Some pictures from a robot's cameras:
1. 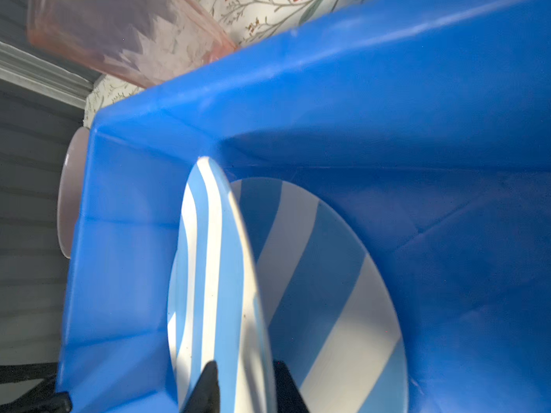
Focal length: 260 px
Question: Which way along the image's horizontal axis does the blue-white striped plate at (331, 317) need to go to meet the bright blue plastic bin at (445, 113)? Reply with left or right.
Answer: right

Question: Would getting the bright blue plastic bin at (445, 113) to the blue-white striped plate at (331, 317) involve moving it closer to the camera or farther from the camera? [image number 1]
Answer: farther

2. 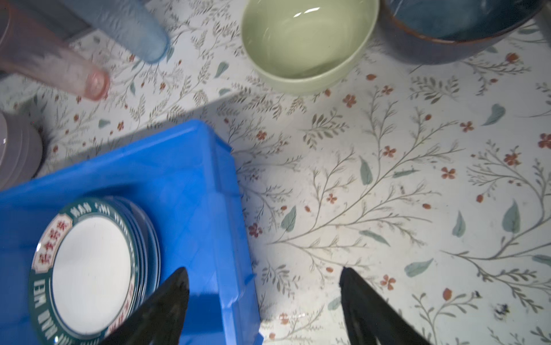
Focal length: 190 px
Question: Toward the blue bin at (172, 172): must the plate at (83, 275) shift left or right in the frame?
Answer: right

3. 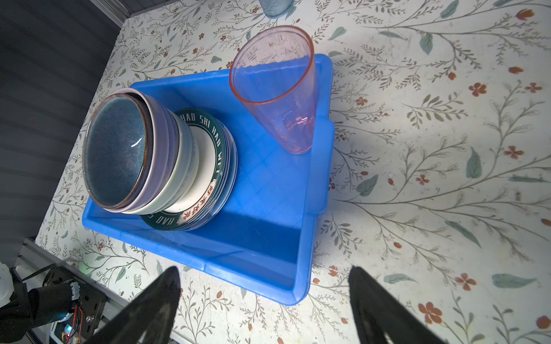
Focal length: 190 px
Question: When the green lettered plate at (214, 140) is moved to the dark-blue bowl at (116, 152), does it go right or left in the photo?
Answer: left

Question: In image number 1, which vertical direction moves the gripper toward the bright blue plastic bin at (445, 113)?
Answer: up

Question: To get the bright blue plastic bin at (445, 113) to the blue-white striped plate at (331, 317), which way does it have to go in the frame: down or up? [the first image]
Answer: down

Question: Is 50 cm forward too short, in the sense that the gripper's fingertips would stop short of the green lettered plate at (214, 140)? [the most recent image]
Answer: No.

